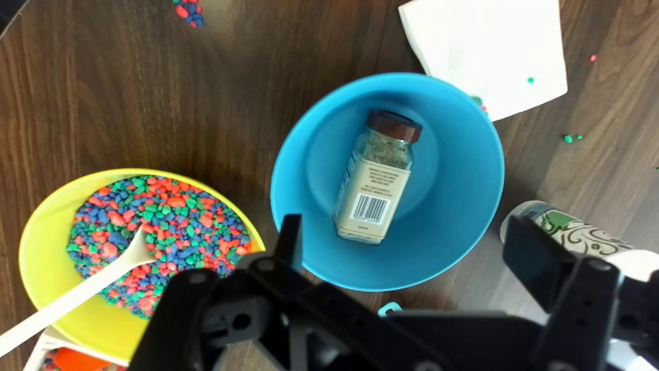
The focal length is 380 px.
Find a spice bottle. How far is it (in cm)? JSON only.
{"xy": [376, 190], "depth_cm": 29.8}
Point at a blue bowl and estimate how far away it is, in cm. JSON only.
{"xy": [447, 206], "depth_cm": 33.3}
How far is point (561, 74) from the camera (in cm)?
32.0
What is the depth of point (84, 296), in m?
0.250
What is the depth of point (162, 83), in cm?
29.3
